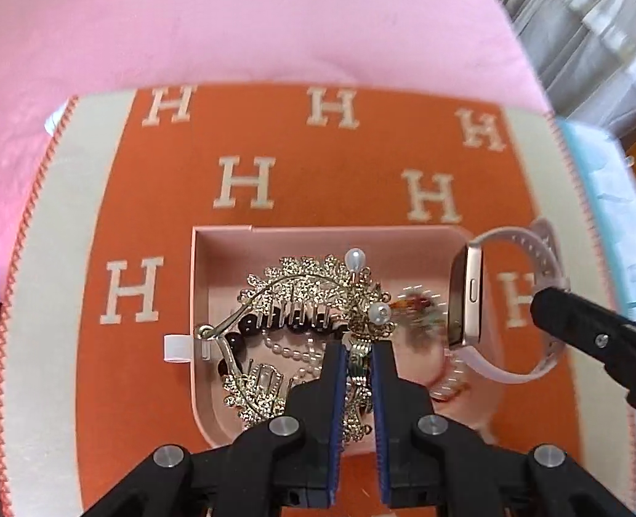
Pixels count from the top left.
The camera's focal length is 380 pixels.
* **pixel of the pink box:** x=223, y=237
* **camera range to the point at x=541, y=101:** 563 millimetres.
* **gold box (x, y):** Not in view.
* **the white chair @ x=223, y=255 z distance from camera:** Not visible.
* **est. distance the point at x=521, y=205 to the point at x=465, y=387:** 176 millimetres.
